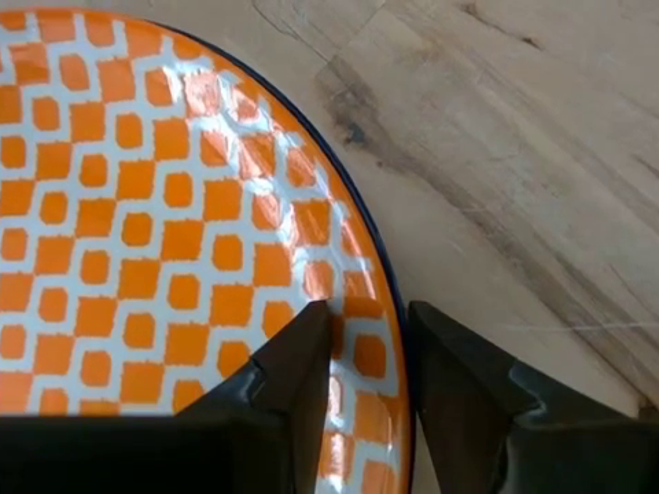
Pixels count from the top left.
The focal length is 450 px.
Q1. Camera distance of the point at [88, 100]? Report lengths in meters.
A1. Maybe 0.119 meters.

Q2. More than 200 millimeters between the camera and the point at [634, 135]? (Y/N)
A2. N.

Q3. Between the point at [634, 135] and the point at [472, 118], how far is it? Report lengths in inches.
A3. The distance is about 1.3 inches.

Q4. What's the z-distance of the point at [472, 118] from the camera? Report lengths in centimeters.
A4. Estimated at 10.0 centimeters.

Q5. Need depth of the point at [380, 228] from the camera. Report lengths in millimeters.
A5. The depth is 105 millimeters.

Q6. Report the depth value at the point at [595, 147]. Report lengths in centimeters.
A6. 9.6 centimeters, roughly.

